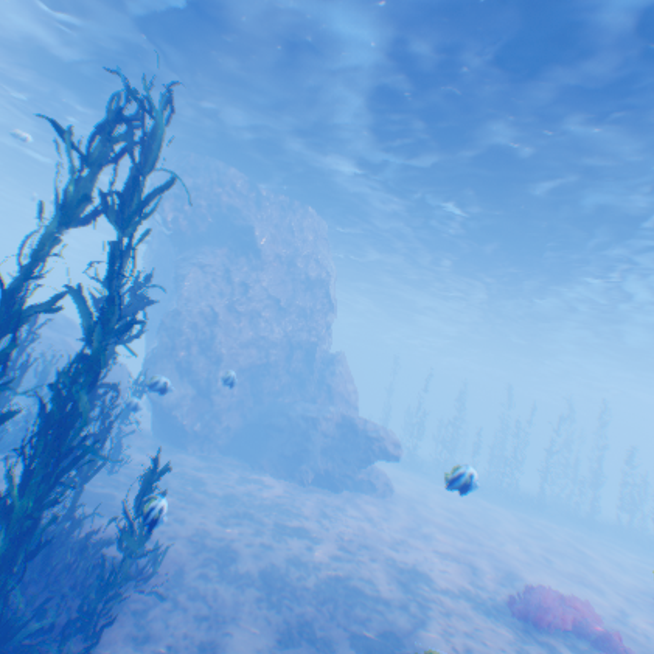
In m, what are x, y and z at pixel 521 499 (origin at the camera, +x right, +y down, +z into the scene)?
(13.17, 11.43, 34.99)

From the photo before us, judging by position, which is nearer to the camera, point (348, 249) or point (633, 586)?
point (633, 586)

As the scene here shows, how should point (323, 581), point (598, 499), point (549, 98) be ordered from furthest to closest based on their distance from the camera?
point (598, 499), point (549, 98), point (323, 581)

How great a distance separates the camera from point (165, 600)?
9629mm

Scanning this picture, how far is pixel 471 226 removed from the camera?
22509mm

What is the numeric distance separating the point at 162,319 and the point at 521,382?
2628 inches

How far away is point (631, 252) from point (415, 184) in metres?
9.60

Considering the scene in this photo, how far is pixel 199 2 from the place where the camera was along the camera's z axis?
41.3ft

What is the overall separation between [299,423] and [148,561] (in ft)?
39.5

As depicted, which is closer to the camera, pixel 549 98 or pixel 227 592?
pixel 227 592

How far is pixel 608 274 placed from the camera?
23.7 metres

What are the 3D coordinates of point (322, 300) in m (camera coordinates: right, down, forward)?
(-0.24, -1.49, 25.21)

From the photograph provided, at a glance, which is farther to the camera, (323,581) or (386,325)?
(386,325)

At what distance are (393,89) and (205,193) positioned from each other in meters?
11.8

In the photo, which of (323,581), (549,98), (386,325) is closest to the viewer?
(323,581)

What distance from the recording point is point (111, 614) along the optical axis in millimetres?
8295

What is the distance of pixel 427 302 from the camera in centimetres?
4028

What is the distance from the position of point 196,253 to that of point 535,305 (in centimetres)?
2206

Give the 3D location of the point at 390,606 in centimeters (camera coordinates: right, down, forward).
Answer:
(133, 573, 1099)

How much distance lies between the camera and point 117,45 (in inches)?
620

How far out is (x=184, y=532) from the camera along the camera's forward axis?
39.8 feet

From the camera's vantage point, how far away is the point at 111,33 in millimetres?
15135

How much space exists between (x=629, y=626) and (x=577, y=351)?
106 ft
